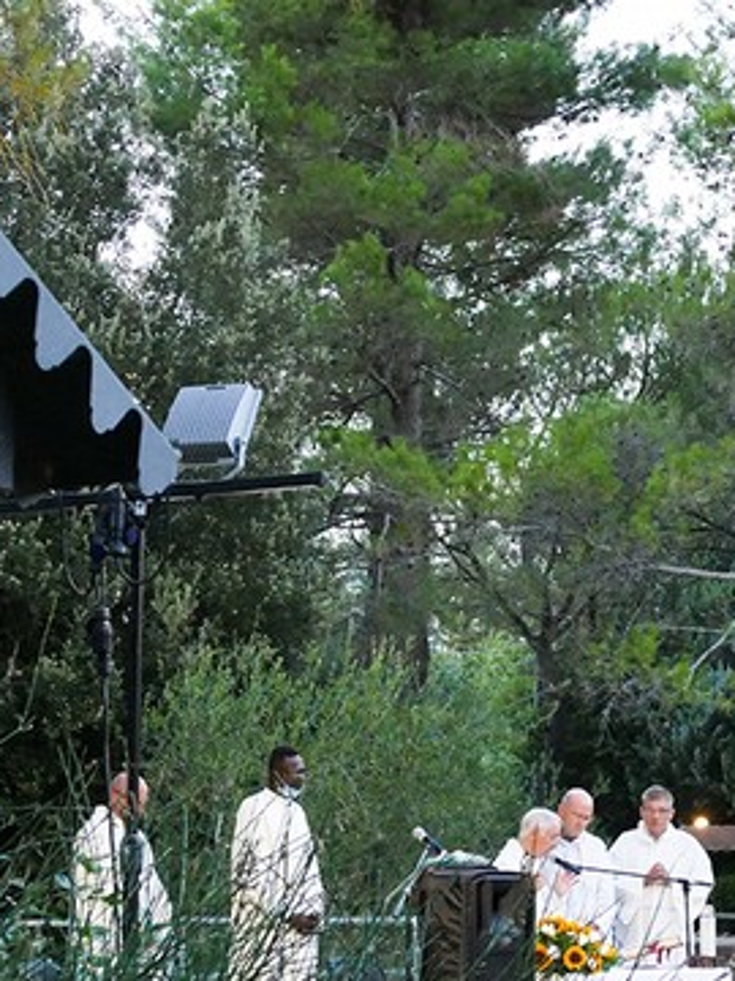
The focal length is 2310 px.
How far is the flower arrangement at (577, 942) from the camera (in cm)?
917.2
